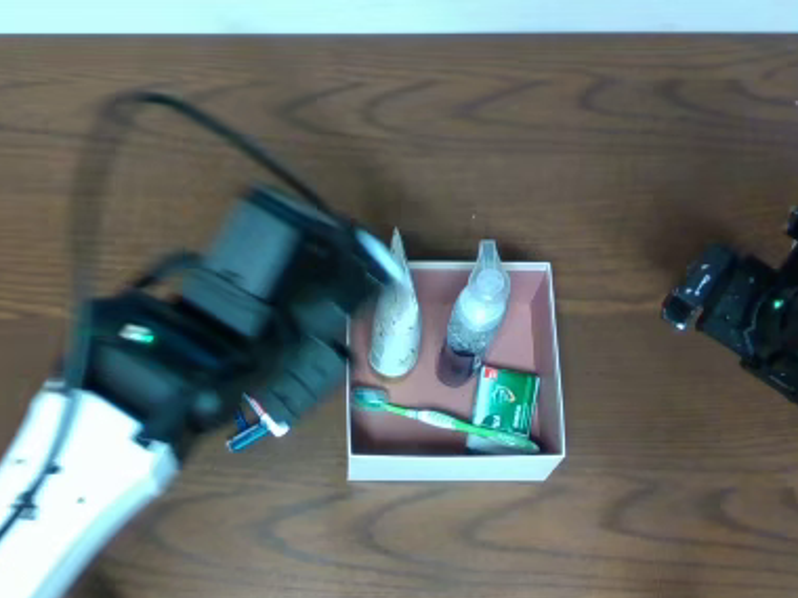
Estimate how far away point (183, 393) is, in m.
0.450
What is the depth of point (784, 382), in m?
0.694
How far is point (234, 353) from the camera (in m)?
0.479
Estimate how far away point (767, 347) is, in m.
0.665
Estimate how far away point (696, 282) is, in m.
0.709
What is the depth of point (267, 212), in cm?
49.2
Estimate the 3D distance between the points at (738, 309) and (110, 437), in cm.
47.6
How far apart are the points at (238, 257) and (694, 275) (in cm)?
38.2
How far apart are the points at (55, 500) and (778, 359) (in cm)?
50.2
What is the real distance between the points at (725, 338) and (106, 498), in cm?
47.2
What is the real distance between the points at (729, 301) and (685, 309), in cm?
3.4
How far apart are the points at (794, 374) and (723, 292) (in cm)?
8.0
